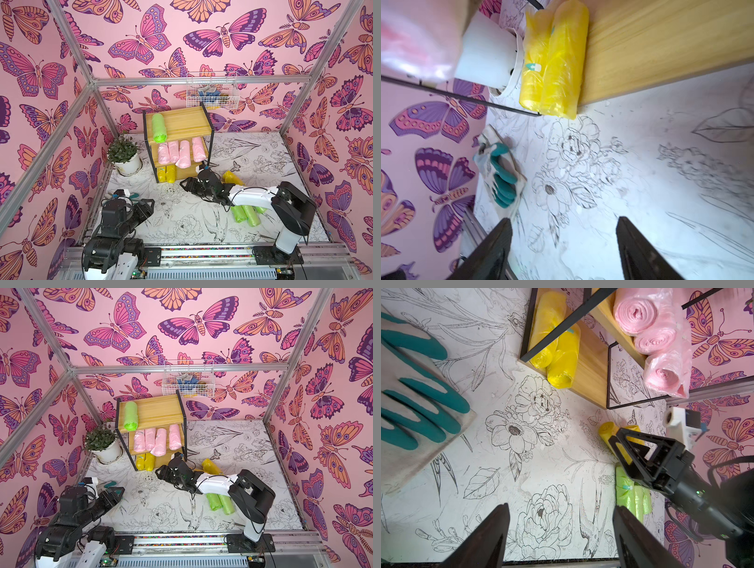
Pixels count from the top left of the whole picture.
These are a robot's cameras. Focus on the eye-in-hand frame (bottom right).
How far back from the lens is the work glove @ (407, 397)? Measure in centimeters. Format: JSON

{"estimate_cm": 16.4}

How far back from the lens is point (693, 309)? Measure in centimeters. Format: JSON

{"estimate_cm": 53.7}

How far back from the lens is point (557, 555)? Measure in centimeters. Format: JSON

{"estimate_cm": 31.6}

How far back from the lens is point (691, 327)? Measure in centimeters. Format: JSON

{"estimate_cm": 58.9}

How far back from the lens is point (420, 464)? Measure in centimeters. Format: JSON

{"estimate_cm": 18.7}

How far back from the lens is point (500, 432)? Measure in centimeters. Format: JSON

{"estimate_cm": 26.1}

